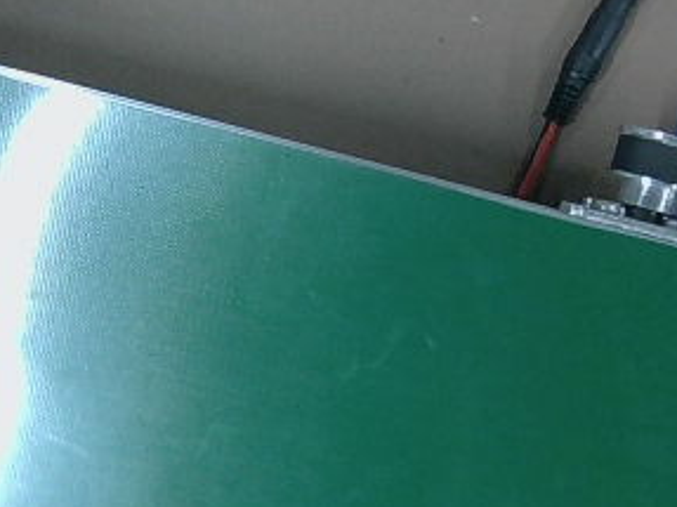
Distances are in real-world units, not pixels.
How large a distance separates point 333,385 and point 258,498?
0.039 meters

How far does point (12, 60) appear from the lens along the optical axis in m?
0.372

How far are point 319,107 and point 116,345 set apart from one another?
104mm

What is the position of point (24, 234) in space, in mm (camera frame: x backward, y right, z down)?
(-307, -84, -5)

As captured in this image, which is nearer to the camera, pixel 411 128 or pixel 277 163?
pixel 277 163

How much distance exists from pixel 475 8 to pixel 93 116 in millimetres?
124

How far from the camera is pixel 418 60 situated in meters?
0.351

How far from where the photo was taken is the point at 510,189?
34.9 centimetres

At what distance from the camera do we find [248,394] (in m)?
0.300

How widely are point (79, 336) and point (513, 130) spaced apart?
0.479 feet

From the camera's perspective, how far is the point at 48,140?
303 mm

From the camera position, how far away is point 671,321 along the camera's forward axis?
0.913 feet

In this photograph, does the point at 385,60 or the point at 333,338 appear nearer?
the point at 333,338

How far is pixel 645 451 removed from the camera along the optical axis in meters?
0.282

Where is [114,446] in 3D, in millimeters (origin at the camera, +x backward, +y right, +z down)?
(-307, -62, 54)

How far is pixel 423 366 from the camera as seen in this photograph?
29.1 cm

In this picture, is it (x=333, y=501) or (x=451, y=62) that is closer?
(x=333, y=501)

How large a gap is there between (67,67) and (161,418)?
0.130 meters

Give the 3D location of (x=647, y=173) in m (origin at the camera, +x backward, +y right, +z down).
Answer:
(-0.300, 0.086, -0.023)

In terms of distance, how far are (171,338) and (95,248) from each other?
0.031 m

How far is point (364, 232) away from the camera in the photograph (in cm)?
29.1
